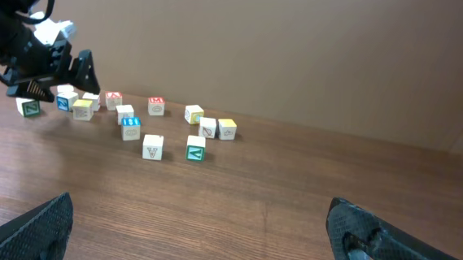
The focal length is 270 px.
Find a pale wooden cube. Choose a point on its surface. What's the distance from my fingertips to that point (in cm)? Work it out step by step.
Where the fingertips would meet: pixel (199, 209), depth ≈ 9.5 cm
Pale wooden cube: pixel (131, 123), depth ≈ 46.8 cm
Forward = object depth - fingertip depth = 46.8 - 9.5 = 37.3 cm
Right of the fingertips ≈ -12.2 cm
Down from the fingertips ≈ -1.7 cm
Straight-line distance = √(forward² + right² + down²) = √(37.3² + (-12.2)² + (-1.7)²) = 39.3 cm
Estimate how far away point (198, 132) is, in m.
0.54
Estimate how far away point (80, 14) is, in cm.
59.6
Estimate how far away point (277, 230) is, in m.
0.34
